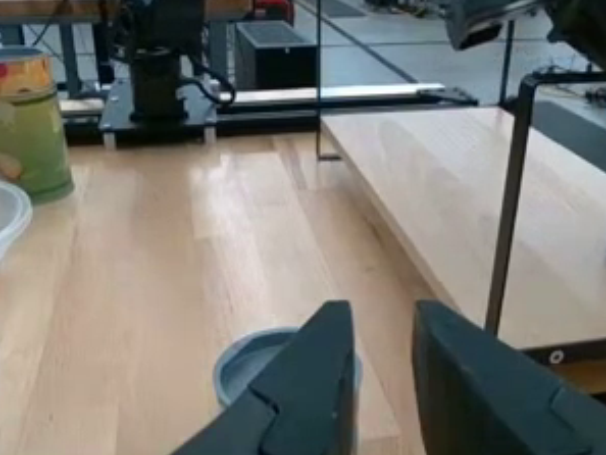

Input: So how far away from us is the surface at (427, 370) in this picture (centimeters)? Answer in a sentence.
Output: From where the picture was taken, the surface at (427, 370) is about 9.4 cm away.
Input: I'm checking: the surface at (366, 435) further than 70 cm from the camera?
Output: no
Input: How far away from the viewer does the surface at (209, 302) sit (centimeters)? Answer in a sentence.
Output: The camera sees the surface at (209, 302) at a depth of 44.3 cm.
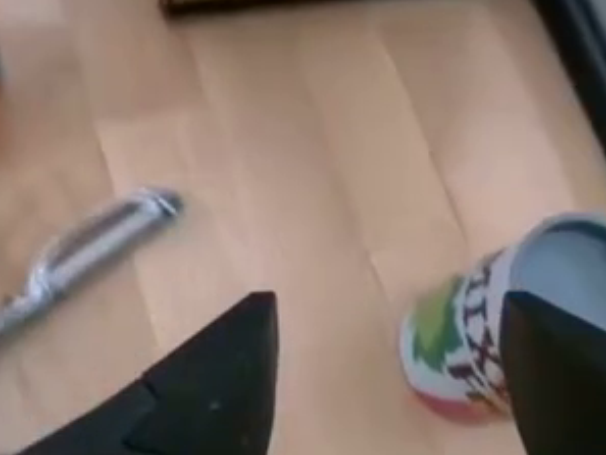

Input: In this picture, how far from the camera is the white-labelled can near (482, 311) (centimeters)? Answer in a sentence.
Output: From the lens, the white-labelled can near (482, 311) is about 21.3 cm away.
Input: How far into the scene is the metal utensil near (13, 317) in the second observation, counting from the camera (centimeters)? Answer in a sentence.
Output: In camera coordinates, the metal utensil near (13, 317) in the second observation has a depth of 22.2 cm.
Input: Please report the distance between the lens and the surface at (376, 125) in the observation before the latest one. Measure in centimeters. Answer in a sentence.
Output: The distance from the camera to the surface at (376, 125) in the observation before the latest one is 64.2 cm.
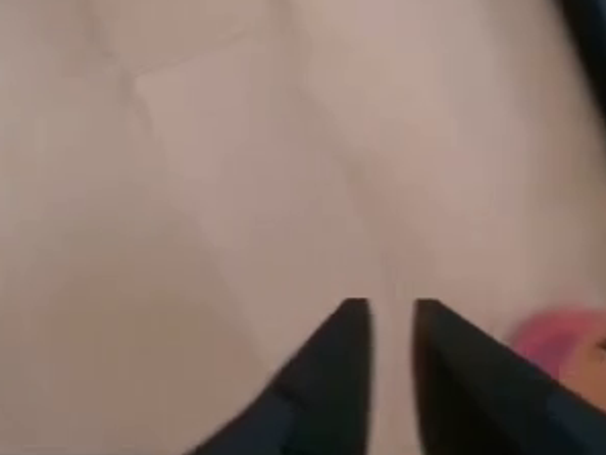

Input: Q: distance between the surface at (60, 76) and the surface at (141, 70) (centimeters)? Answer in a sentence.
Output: The vector from the surface at (60, 76) to the surface at (141, 70) has a length of 2.1 cm.
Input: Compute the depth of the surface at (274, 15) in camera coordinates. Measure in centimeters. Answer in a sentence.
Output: The estimated depth of the surface at (274, 15) from the camera is 19.3 cm.
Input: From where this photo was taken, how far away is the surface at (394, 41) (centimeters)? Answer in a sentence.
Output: The estimated depth of the surface at (394, 41) from the camera is 20.7 cm.
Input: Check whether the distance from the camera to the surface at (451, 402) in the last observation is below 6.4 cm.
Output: no
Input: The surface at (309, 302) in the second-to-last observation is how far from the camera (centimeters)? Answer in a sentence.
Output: Measured from the camera, the surface at (309, 302) in the second-to-last observation is 26.8 cm away.
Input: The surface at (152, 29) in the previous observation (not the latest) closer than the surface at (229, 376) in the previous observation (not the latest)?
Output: no
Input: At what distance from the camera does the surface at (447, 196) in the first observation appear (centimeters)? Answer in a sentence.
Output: In camera coordinates, the surface at (447, 196) in the first observation has a depth of 48.8 cm.
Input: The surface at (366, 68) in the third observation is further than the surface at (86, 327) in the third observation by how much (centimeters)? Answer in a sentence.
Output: The front-to-back separation from the surface at (86, 327) in the third observation back to the surface at (366, 68) in the third observation is 3.2 cm.
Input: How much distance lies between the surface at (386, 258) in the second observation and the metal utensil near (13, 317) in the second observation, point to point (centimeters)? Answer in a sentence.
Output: The surface at (386, 258) in the second observation and the metal utensil near (13, 317) in the second observation are 14.7 cm apart.
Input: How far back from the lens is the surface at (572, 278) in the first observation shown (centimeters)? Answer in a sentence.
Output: The estimated depth of the surface at (572, 278) in the first observation shown from the camera is 37.9 cm.
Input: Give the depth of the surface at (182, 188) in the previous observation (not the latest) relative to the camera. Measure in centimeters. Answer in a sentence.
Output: Along the camera's viewing axis, the surface at (182, 188) in the previous observation (not the latest) is 26.8 cm out.
